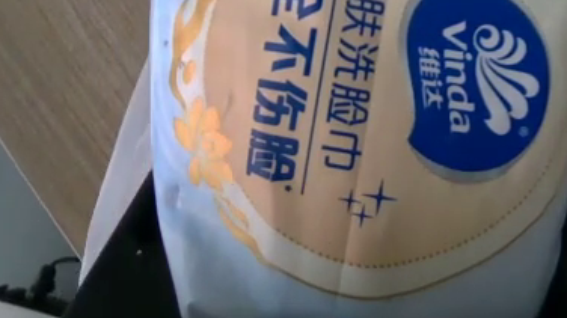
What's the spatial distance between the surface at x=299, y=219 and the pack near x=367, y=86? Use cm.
approx. 2.0 cm
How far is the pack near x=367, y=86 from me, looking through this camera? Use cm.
approx. 6.3 cm
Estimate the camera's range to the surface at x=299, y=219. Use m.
approx. 0.068 m
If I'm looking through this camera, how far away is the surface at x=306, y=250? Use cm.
approx. 6.9 cm
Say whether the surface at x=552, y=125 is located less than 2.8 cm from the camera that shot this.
no
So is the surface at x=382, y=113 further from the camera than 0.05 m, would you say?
yes
